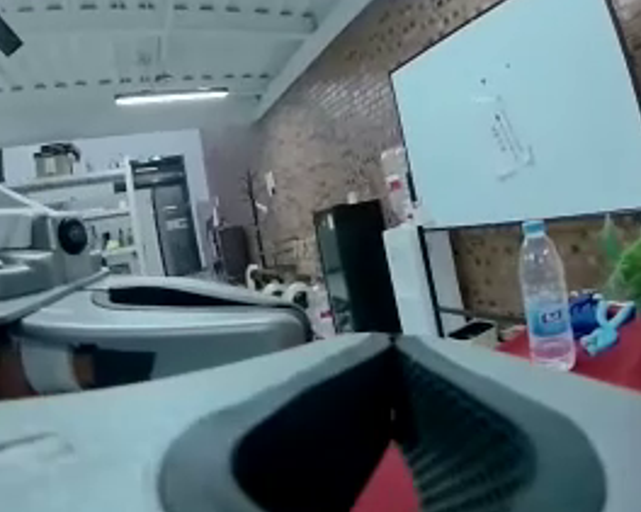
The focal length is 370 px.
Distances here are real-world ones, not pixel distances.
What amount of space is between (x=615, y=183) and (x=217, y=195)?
5.62m

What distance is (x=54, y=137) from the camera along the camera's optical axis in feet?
13.11

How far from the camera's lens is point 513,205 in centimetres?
135.6

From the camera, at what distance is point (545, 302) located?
465 mm

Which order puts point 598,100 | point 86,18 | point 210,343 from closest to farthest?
point 210,343 → point 598,100 → point 86,18

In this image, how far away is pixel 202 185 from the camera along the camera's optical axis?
19.458 ft

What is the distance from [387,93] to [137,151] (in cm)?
457.4

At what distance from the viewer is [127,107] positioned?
13.713ft

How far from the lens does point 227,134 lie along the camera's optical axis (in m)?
5.46

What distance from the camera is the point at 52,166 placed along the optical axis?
3609 millimetres

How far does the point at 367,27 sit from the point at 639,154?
2183 mm

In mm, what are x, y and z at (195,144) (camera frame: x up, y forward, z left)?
(1709, 5728, 2059)

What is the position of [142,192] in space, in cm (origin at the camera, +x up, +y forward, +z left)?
(80.6, 517.8, 258.9)

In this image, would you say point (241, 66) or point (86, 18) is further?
point (241, 66)

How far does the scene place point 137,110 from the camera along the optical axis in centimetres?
422.9

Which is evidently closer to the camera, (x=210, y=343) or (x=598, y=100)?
(x=210, y=343)

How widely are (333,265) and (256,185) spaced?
3233 millimetres

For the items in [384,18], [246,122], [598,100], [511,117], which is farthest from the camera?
[246,122]

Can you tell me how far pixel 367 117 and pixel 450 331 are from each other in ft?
5.37

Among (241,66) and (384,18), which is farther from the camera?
(241,66)

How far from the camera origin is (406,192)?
2.03 m

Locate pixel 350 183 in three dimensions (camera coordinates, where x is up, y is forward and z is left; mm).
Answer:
(607, 3065, -248)

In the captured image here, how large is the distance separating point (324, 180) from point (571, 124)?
8.716ft
